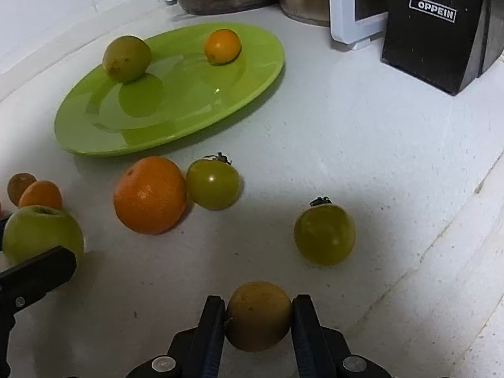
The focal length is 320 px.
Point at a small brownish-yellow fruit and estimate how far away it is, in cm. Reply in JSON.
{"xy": [258, 315], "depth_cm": 10.7}
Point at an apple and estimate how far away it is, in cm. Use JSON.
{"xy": [41, 233], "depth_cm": 12.8}
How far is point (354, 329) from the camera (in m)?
0.129
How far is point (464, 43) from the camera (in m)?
0.177
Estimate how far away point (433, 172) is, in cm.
17.3
